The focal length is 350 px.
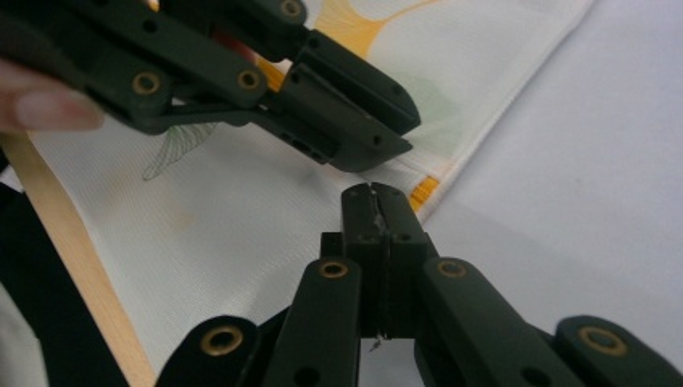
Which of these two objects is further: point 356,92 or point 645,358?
point 356,92

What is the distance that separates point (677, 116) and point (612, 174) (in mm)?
24

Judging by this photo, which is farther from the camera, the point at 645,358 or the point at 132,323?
the point at 132,323

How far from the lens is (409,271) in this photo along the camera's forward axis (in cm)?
6.8

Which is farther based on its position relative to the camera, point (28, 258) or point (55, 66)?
point (28, 258)

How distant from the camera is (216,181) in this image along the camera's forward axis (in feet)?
0.456

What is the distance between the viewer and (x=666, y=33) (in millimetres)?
106

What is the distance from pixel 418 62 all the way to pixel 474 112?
1.17 inches

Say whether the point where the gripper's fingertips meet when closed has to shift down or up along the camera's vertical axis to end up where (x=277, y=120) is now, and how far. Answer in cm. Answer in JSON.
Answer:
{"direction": "up", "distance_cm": 2.6}

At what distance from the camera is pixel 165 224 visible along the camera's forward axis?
0.140m

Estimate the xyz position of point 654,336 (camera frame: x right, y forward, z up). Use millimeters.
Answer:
(75, 83, -34)

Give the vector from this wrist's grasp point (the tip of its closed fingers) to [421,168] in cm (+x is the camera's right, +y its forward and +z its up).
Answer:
(1.7, 0.2, 1.5)

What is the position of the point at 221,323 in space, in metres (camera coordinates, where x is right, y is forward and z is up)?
(-0.019, 0.056, -0.021)

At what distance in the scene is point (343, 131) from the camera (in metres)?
0.093

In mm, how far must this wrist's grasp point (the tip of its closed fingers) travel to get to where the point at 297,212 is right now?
26

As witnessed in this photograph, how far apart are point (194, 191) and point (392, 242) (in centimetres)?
10.2

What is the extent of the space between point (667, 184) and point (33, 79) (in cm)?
16.0

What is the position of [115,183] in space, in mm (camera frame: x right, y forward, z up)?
(-103, 159, 5)

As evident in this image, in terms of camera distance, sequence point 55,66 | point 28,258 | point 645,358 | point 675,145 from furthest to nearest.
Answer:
1. point 28,258
2. point 675,145
3. point 55,66
4. point 645,358

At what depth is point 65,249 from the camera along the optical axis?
0.189m

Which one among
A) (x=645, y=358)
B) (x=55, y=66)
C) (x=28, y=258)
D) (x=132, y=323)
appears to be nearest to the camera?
(x=645, y=358)

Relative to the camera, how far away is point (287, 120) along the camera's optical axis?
3.70 inches

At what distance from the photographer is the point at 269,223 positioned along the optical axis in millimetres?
125

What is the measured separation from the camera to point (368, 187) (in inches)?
3.98

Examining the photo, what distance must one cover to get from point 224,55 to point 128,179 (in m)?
0.105

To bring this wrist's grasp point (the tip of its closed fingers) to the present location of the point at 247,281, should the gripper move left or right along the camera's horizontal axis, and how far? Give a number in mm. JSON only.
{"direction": "left", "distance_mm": 41}
